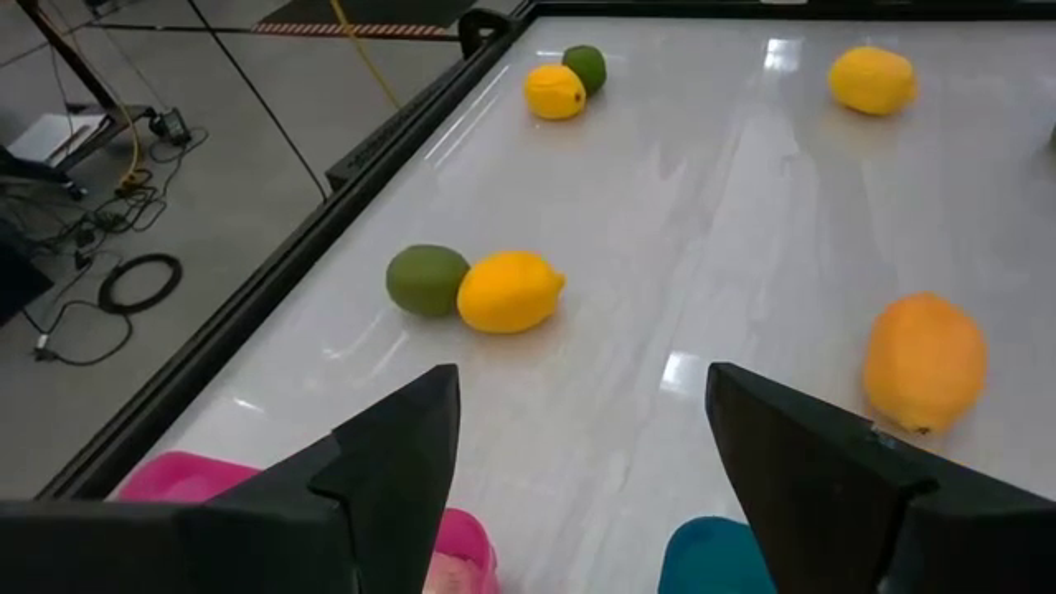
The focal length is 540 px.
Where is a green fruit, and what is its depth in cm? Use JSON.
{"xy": [426, 271], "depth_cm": 36.1}
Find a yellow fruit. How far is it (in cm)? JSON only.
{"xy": [926, 357], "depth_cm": 25.7}
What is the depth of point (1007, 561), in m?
0.045
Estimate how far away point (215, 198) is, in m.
2.097
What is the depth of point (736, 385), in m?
0.092
